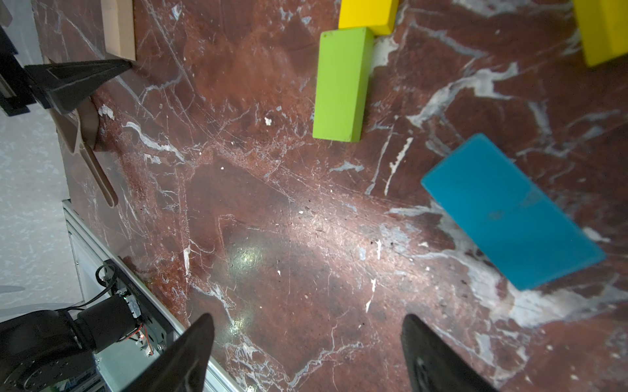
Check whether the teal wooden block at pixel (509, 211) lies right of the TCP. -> yes
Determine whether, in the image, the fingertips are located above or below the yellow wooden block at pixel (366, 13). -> below
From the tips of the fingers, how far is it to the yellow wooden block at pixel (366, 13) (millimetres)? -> 134mm
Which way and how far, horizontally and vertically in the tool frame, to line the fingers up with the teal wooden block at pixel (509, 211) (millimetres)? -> right 84mm and up 42mm
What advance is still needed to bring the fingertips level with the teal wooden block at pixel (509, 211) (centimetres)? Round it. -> 2cm
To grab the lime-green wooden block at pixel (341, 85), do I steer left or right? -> right
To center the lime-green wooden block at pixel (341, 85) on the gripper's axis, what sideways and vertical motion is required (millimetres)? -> right 17mm and up 85mm
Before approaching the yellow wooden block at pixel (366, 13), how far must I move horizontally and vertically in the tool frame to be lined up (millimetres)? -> right 27mm and up 113mm
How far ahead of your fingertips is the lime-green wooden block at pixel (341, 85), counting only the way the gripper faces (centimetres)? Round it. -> 7cm
